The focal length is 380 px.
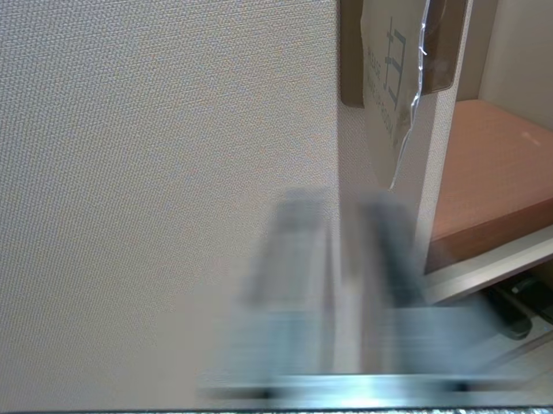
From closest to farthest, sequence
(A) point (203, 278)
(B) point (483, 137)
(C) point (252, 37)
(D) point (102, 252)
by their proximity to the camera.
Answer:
(C) point (252, 37) → (D) point (102, 252) → (A) point (203, 278) → (B) point (483, 137)

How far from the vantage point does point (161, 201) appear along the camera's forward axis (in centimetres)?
22.2

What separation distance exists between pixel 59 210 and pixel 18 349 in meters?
0.101

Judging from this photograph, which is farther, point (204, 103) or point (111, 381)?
point (111, 381)

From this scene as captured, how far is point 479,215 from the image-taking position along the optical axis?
608 mm

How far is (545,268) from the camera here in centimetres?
94.4

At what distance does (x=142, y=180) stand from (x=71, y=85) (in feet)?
0.188

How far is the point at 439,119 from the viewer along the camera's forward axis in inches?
10.65

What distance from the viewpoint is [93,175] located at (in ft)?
0.656

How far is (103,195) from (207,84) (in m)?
0.081

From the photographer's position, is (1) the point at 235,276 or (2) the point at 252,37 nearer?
(2) the point at 252,37

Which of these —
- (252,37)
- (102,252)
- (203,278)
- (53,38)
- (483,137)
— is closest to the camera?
(53,38)

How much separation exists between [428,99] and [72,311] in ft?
0.886

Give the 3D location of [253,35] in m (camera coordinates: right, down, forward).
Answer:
(-0.011, -0.088, 0.193)

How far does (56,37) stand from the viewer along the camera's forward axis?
16.5 centimetres

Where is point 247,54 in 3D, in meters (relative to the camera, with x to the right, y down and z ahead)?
(-0.014, -0.079, 0.197)

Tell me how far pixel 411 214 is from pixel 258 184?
0.150m

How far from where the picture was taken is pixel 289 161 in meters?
0.242

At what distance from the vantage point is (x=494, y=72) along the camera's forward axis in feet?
3.093

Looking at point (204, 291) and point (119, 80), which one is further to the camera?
point (204, 291)

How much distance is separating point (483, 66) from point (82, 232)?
108.1 cm

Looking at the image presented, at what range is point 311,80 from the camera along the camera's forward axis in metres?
0.218

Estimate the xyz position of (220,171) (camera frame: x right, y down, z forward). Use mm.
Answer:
(-32, -21, 227)
